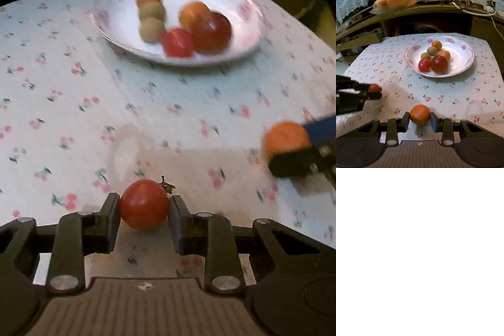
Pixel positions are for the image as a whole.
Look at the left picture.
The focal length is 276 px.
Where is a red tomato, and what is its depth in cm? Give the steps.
Location: (144, 204)
Endpoints: (138, 229), (151, 179)
Apparent span = √((151 - 138)² + (229 - 179)²) = 52 px
Physical span ≈ 2.7 cm
Distance from the camera = focal length × physical span / apparent span = 276 × 2.7 / 52 = 14.3 cm
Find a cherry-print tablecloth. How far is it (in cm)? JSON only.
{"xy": [13, 110], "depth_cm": 21.8}
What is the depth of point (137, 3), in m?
0.28
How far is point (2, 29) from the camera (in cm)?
28.9
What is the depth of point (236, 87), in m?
0.23
